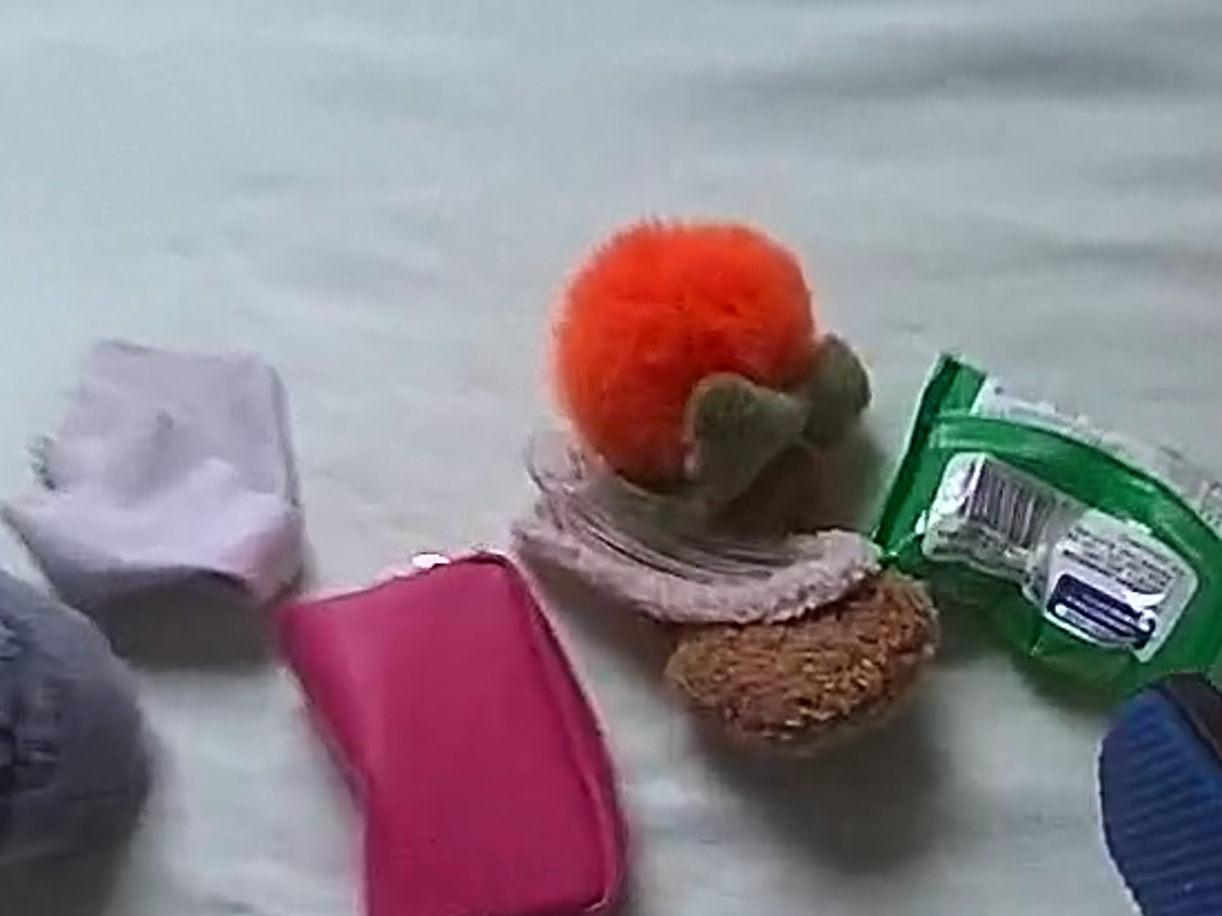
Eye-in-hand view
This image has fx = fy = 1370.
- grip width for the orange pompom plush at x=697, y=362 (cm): 7.0
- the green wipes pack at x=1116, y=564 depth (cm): 31.1
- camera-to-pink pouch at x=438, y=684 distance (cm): 31.9
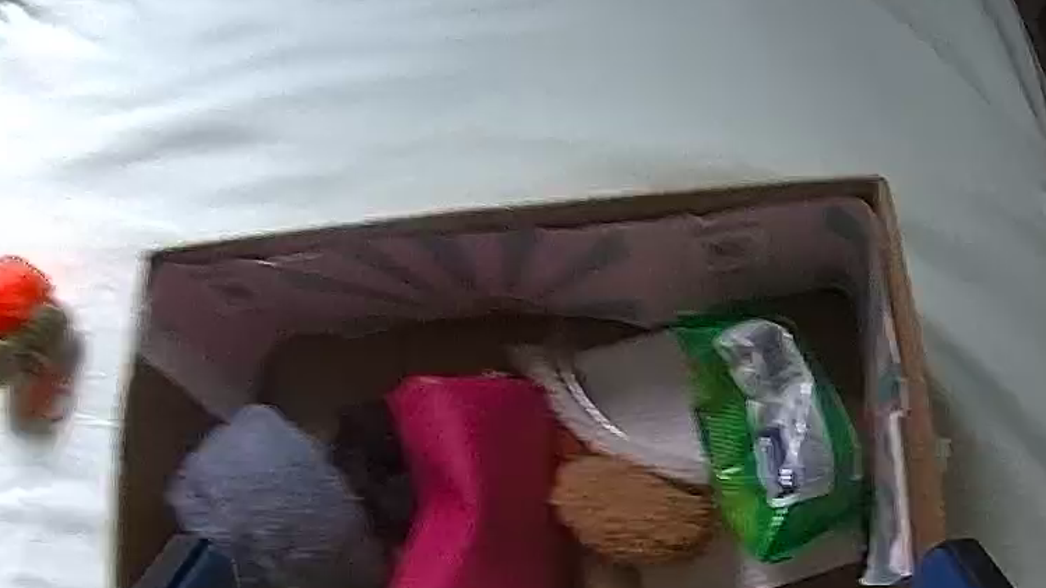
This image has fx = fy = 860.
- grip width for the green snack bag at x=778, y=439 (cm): 5.6
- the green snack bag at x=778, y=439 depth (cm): 30.7
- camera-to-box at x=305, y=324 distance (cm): 40.0
